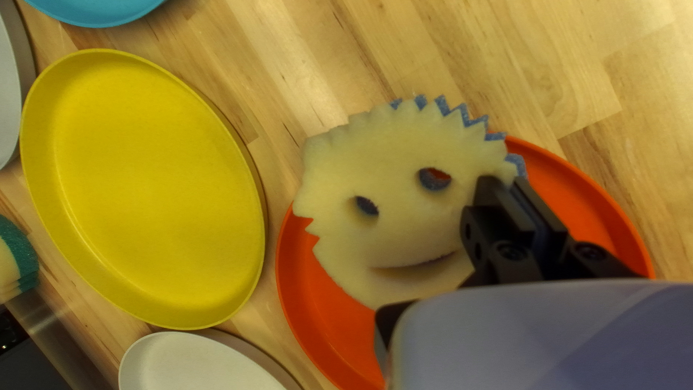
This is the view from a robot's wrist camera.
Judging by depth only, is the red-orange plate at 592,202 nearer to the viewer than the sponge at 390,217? No.
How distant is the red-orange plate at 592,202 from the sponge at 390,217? 138 mm.
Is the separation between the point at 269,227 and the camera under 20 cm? No.
